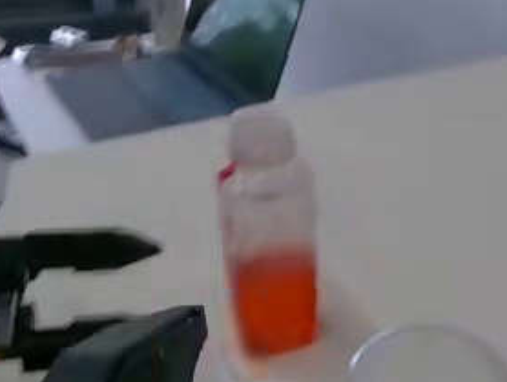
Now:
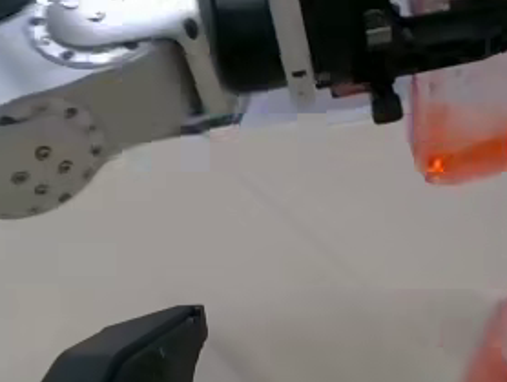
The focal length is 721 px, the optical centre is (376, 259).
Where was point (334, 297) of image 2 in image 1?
[335, 276]
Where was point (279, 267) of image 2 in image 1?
hidden
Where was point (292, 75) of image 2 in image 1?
moved
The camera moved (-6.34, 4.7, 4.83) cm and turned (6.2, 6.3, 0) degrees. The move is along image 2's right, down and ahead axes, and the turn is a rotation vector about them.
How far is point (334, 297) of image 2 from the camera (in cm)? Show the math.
Same point in image 1: (335, 276)
Lens distortion: small
Corrected for the turn = (335, 276) rotated by (-6.2, -6.3, 0) degrees = (254, 355)
Disparity in x = 254 - 334 = -80 px
Pixels from centre = 254 - 376 = -122 px
Depth = (focal length × move right - pixels from centre × move ahead) / disparity = (721 × (-6.34) - (-122) × 4.83) / (-80) = (-4571.14 - (-589.26)) / (-80) = -3981.88 / (-80) = 49.8 cm
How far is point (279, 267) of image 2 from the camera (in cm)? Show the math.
Same point in image 1: hidden, so can't triangulate
Depth by eye ≈ 51.7 cm
